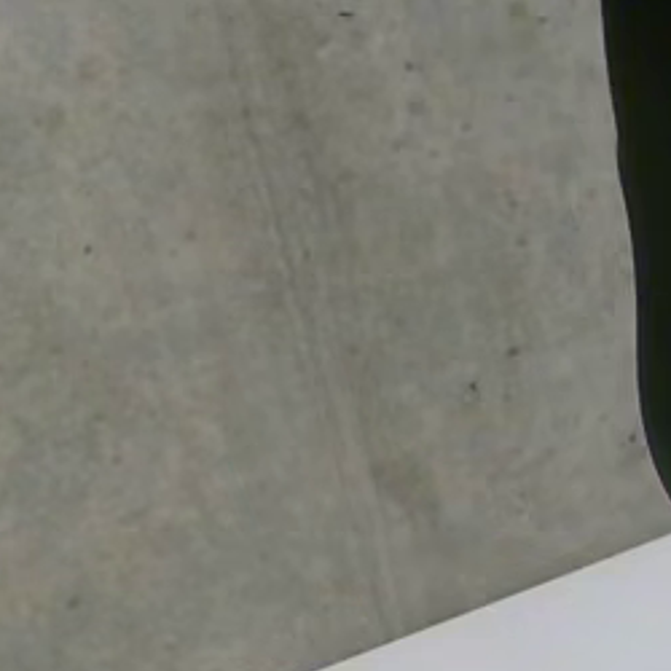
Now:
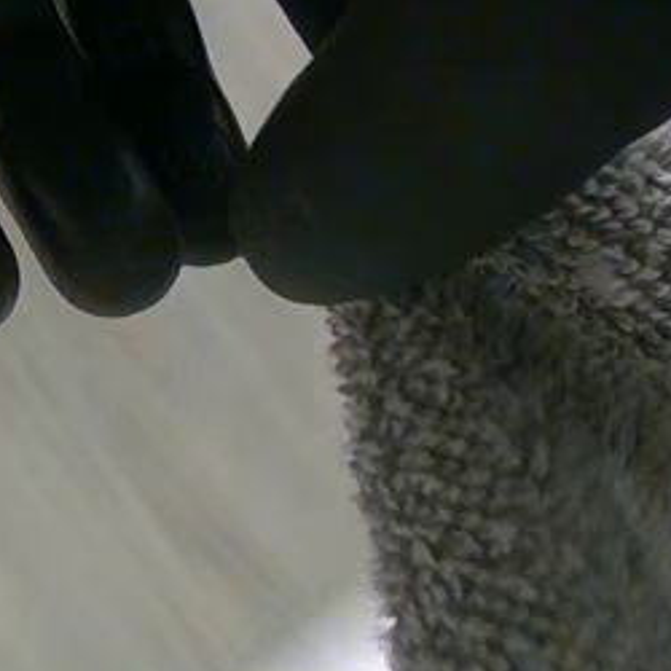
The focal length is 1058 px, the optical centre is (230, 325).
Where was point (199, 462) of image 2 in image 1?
[421, 440]
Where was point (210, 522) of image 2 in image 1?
[416, 493]
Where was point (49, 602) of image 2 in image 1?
[268, 517]
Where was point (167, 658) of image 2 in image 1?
[349, 595]
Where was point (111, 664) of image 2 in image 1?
[303, 584]
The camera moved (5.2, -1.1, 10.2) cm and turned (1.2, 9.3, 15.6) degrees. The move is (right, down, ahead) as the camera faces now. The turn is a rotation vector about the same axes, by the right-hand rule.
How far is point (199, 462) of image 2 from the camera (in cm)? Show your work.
In image 1: (421, 440)
Lens distortion: small
Corrected for the turn = (421, 440) rotated by (-1.2, -9.3, -15.6) degrees = (276, 428)
Disparity in x = 276 − 199 = 77 px
Pixels from centre = 276 − 230 = 46 px
Depth = (focal length × move right − pixels from centre × move ahead) ÷ disparity = (1058 × 5.2 − 46 × 10.2) ÷ 77 = (5501.6 − 469.2) ÷ 77 = 5032.4 ÷ 77 = 65.4 cm
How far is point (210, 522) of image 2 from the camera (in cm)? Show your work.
In image 1: (416, 493)
Lens distortion: small
Corrected for the turn = (416, 493) rotated by (-1.2, -9.3, -15.6) degrees = (285, 480)
Disparity in x = 285 − 210 = 75 px
Pixels from centre = 285 − 230 = 55 px
Depth = (focal length × move right − pixels from centre × move ahead) ÷ disparity = (1058 × 5.2 − 55 × 10.2) ÷ 75 = (5501.6 − 561) ÷ 75 = 4940.6 ÷ 75 = 65.9 cm
